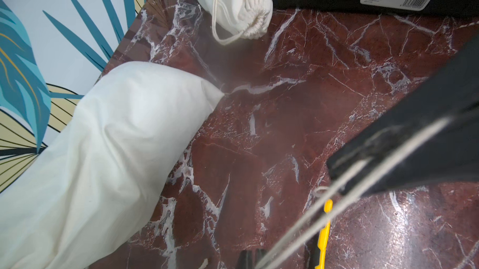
I need to line up with the bag at pixel <83, 198>. How far sideways? Answer in mm. Leave out the unit. Use signs: + is right. -155
Approach-axis distance from fingertips to the bag at pixel <83, 198>, please. Answer in mm. Leave out the unit. 66
